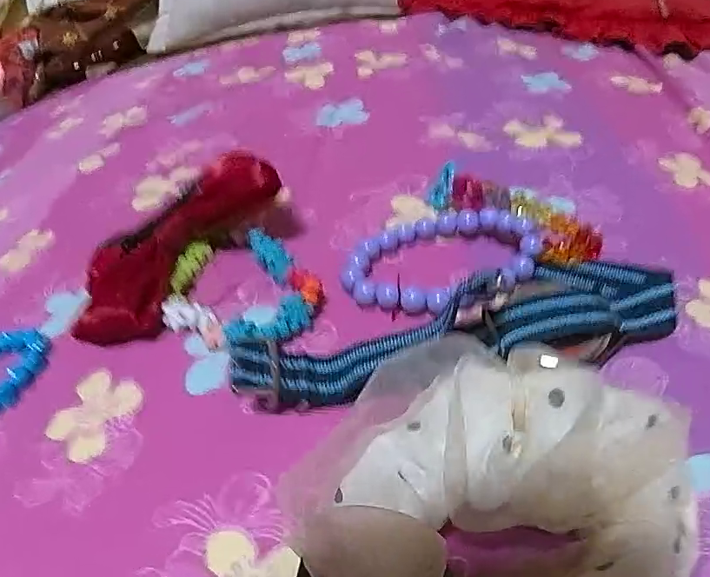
Would you say the surface at 666,291 lies more than 7 centimeters from where the camera is? Yes or no? yes
does the camera sit more than 30 centimeters from the surface at 424,69
Yes or no? yes
Tell me by how much the surface at 6,106 is farther from the camera than the surface at 185,267. Report lengths in centimetres. Round it. Tell me briefly. Close to 46 centimeters.
Which is at a greater distance from the camera, the surface at 372,212 or the surface at 467,77? Answer in a sentence. The more distant is the surface at 467,77.
